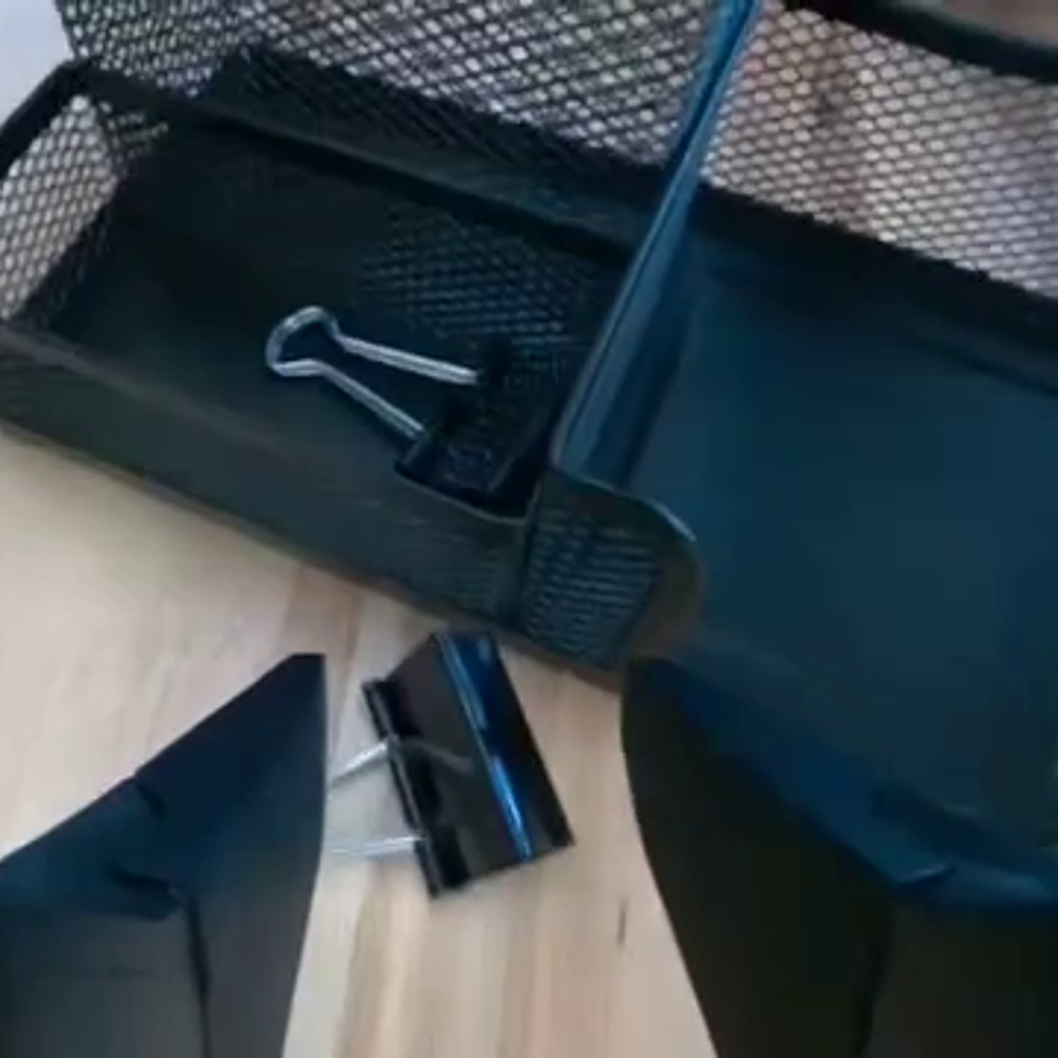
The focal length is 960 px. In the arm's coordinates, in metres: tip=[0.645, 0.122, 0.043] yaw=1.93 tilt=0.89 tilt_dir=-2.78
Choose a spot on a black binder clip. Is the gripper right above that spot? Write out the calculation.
Black binder clip: at (454, 747)
Going straight down, the gripper lands at: (472, 775)
Gap right in the picture ≈ -0.003 m
Gap up in the picture ≈ 0.004 m
Picture right, in the arm's axes = (cos(yaw), sin(yaw)) = (cos(1.93), sin(1.93)) = (-0.352, 0.936)
Picture up, in the arm's axes = (-sin(yaw), cos(yaw)) = (-0.936, -0.352)
Move = gap right · picture right + gap up · picture up = -0.003 · (-0.352, 0.936) + 0.004 · (-0.936, -0.352) = (-0.003, -0.004) m
Target = tip + move = (0.645, 0.122) + (-0.003, -0.004) = (0.642, 0.118) m
Distance to move = √((-0.003)² + (-0.004)²) = 0.005 m
Lined up (within 0.02 m)? 0.005 < 0.02, so yes
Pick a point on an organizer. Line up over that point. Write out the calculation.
Organizer: at (886, 348)
Going straight down, the gripper lands at: (472, 775)
Gap right in the picture ≈ 0.079 m
Gap up in the picture ≈ 0.078 m
Picture right, in the arm's axes = (cos(yaw), sin(yaw)) = (cos(1.93), sin(1.93)) = (-0.352, 0.936)
Picture up, in the arm's axes = (-sin(yaw), cos(yaw)) = (-0.936, -0.352)
Move = gap right · picture right + gap up · picture up = 0.079 · (-0.352, 0.936) + 0.078 · (-0.936, -0.352) = (-0.101, 0.046) m
Target = tip + move = (0.645, 0.122) + (-0.101, 0.046) = (0.544, 0.168) m
Distance to move = √((-0.101)² + 0.046²) = 0.111 m
Lined up already (within 0.02 m)? 0.111 ≥ 0.02, so no
